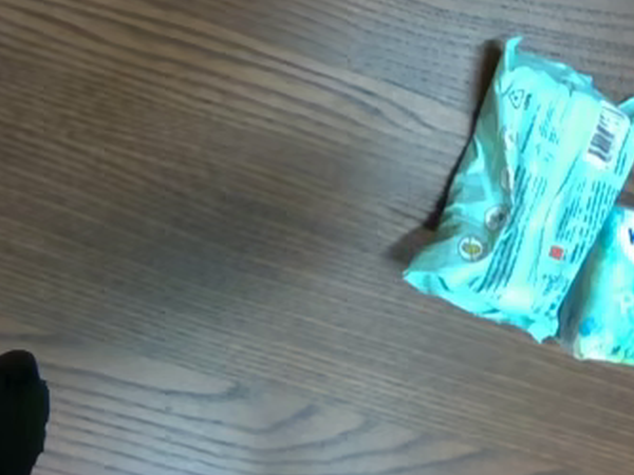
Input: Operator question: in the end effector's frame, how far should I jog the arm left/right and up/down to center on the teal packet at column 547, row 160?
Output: 3.5 in right; 1.7 in down.
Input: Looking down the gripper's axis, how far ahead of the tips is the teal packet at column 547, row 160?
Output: 7.0 in.
